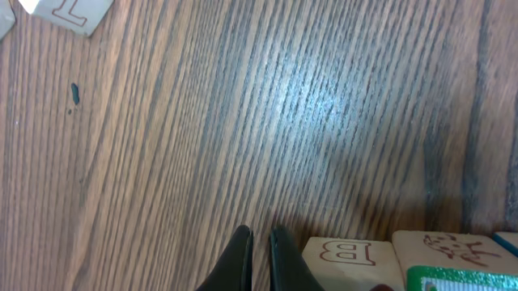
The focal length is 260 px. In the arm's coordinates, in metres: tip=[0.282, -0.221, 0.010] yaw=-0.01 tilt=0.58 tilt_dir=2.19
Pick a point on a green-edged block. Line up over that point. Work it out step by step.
Green-edged block: pixel (426, 278)
Where the gripper would land: (274, 224)
Offset right in the picture ≈ 0.051 m
Offset up in the picture ≈ 0.001 m
Picture right, in the arm's axes = (cos(yaw), sin(yaw)) = (cos(-0.01), sin(-0.01)) = (1.000, -0.010)
Picture up, in the arm's axes = (-sin(yaw), cos(yaw)) = (0.010, 1.000)
Move = offset right × picture right + offset up × picture up = 0.051 × (1.000, -0.010) + 0.001 × (0.010, 1.000) = (0.051, 0.000) m
Goal = tip + move = (0.282, -0.221) + (0.051, 0.000) = (0.333, -0.221) m
Length of the move = √(0.051² + 0.000²) = 0.051 m
Lined up before moving (within 0.02 m)? 0.051 ≥ 0.02, so no
